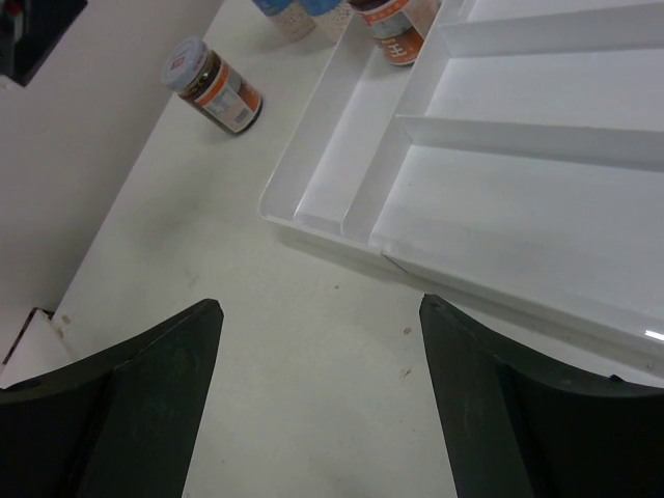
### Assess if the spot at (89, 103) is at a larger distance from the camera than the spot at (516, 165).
yep

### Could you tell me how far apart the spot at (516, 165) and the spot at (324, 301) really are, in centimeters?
about 16.8 cm

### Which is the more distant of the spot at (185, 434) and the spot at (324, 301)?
the spot at (324, 301)

